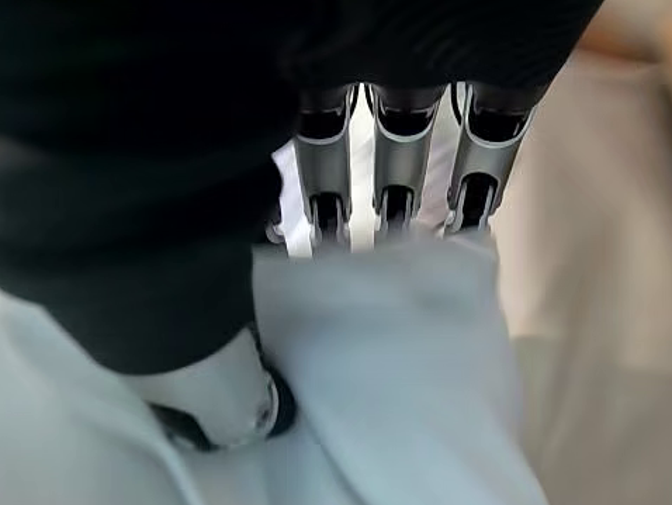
In the actual world, the spot at pixel (x=18, y=287) is how far from the spot at pixel (x=283, y=145), in cm? 4.7
i need the depth for the spot at pixel (x=474, y=395)
(in cm) 12.5
When you look at this picture and think about how far things are from the camera, which would you say is nearer, the spot at pixel (x=501, y=495) or the spot at pixel (x=433, y=11)? spot at pixel (x=433, y=11)
please estimate depth for the spot at pixel (x=283, y=145)
(in cm) 6.7
Please determine how far apart the spot at pixel (x=468, y=343) and the spot at pixel (x=34, y=459) are. (in cm) 16.2
How do the spot at pixel (x=468, y=343) and the spot at pixel (x=18, y=287) compare, which is closer to the camera? spot at pixel (x=18, y=287)
